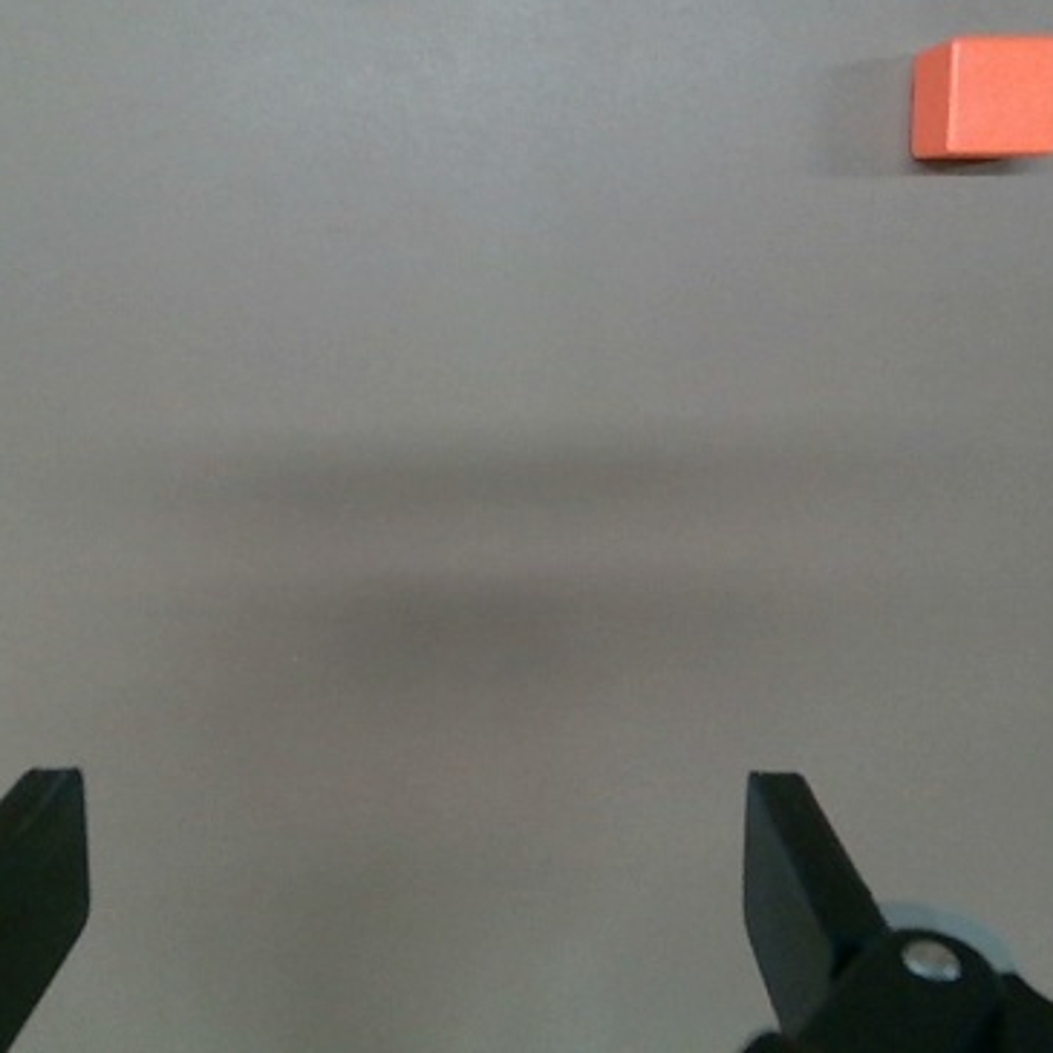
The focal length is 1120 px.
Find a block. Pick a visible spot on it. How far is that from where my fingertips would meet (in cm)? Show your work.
Where the fingertips would meet: at (420, 795), depth ≈ 16.4 cm
Block: at (985, 87), depth ≈ 47.6 cm
Forward = object depth - fingertip depth = 47.6 - 16.4 = 31.2 cm
Right of the fingertips ≈ 22.2 cm
Down from the fingertips ≈ -18.4 cm
Total distance = sqrt(forward^2 + right^2 + down^2) = sqrt(31.2^2 + 22.2^2 + (-18.4)^2) = 42.5 cm
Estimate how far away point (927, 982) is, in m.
0.101
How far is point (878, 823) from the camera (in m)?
0.578
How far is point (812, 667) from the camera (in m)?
0.566
